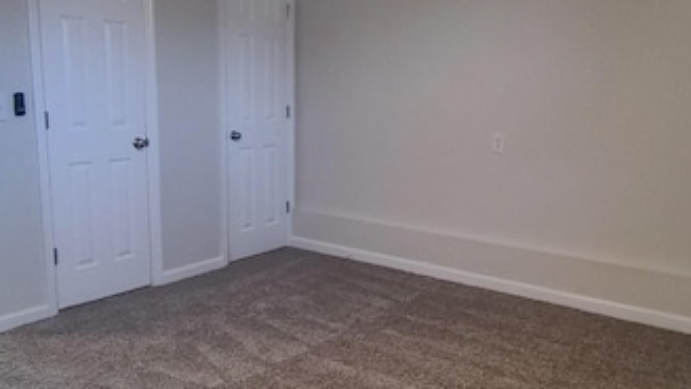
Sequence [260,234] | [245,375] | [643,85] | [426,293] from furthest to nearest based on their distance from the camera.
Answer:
[260,234] → [426,293] → [643,85] → [245,375]

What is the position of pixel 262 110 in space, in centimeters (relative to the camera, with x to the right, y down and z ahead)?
(-65, -66, 462)

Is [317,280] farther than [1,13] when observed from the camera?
Yes

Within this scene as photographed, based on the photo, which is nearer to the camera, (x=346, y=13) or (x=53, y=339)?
(x=53, y=339)

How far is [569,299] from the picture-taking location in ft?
12.0

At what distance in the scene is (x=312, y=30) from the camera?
184 inches

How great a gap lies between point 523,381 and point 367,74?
2.57 m

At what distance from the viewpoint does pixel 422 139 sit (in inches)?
167

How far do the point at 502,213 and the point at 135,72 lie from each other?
2.55m

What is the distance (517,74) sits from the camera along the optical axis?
3.73m

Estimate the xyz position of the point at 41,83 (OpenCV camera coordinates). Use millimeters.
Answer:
(-1674, -613, 3301)

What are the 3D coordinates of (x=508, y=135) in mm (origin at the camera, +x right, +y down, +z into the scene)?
(1081, -387, 3823)

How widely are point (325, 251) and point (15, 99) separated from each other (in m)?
2.48

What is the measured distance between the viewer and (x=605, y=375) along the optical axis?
277 cm

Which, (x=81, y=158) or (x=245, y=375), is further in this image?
(x=81, y=158)

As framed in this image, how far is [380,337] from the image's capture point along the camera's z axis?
319 cm

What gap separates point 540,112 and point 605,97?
0.40 meters

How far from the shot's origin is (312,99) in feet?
15.7

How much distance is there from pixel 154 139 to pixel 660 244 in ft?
10.5

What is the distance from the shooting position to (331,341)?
10.3ft

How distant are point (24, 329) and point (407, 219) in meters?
2.57

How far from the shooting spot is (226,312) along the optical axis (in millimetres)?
3537

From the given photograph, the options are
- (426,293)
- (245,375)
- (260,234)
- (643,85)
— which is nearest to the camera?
(245,375)
